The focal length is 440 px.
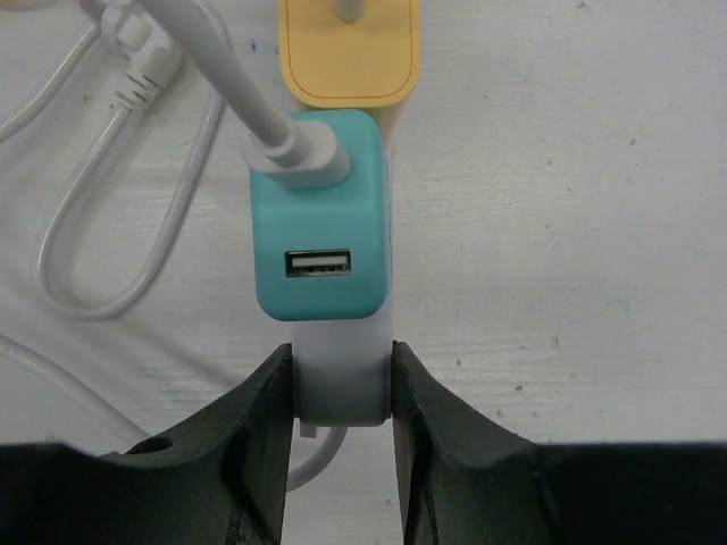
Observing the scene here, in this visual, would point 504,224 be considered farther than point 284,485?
Yes

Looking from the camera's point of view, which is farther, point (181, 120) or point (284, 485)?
point (181, 120)

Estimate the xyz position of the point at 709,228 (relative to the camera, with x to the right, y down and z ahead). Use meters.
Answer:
(0.171, -0.024, 0.221)

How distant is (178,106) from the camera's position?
7.84 inches

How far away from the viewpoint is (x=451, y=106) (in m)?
0.21

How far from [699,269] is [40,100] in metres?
0.32

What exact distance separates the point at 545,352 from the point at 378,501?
0.11m

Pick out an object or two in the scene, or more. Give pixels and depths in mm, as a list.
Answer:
- yellow plug (350, 52): 114 mm
- socket (337, 380): 131 mm
- teal plug (320, 244): 105 mm

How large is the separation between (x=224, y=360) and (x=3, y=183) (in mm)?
124

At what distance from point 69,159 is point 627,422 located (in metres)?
0.29

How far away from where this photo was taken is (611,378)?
0.22m

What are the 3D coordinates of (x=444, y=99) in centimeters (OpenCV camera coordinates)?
(3.5, -8.4, 20.9)

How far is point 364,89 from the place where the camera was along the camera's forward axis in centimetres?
11.5

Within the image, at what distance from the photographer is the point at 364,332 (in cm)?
12.9

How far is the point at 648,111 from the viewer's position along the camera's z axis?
0.22 meters

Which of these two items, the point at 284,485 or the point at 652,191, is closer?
the point at 284,485

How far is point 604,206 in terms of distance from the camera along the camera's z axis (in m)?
0.22

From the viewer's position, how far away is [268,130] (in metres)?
0.08
